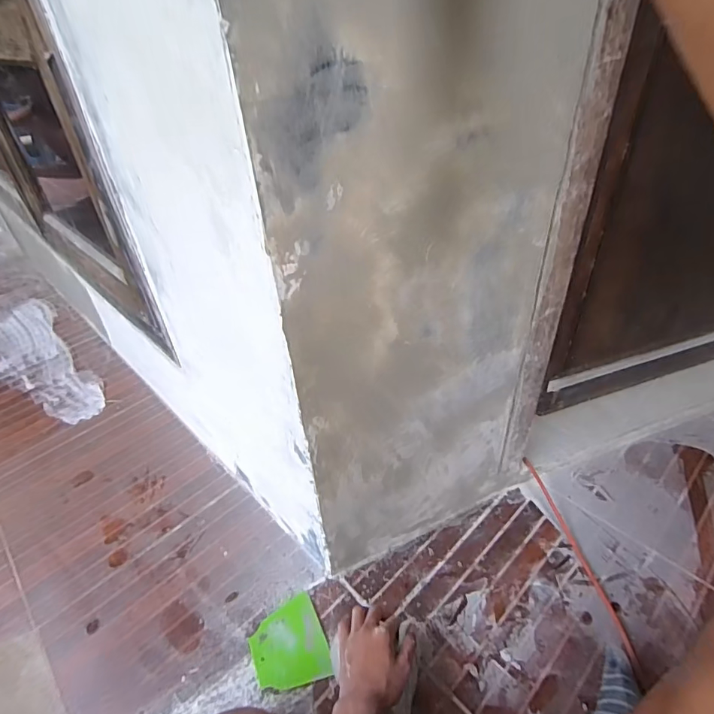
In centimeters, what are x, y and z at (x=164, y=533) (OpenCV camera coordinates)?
(-37.4, 34.5, 88.0)

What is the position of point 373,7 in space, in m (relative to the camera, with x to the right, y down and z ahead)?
(0.013, -0.260, 0.336)

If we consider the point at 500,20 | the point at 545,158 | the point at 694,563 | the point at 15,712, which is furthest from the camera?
the point at 694,563

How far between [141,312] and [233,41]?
2.288ft

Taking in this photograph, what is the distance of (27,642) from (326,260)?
2.681 feet

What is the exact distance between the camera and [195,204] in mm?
475

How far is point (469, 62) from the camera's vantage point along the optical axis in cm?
38.7

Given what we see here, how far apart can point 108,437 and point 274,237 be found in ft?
3.114

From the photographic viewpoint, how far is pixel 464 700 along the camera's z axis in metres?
0.631

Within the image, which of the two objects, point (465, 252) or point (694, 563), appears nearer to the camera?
point (465, 252)

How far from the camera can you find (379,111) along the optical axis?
0.378 metres

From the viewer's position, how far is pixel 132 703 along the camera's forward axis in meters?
0.655

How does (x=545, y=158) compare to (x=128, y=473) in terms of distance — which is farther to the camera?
(x=128, y=473)

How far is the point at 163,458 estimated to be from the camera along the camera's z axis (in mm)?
1039

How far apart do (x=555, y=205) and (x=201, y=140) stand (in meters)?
0.394

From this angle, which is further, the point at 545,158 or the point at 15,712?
the point at 15,712

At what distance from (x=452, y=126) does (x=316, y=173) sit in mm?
136

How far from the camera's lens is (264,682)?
0.664 m

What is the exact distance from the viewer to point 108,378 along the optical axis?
1301mm

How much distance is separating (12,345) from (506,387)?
1.616 metres

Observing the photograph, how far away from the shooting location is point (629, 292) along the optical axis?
0.839 meters

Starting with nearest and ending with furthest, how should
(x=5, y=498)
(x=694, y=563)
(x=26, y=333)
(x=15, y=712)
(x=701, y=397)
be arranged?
(x=15, y=712), (x=694, y=563), (x=5, y=498), (x=701, y=397), (x=26, y=333)

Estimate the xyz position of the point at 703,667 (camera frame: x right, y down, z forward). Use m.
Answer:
(0.390, 0.349, 0.509)
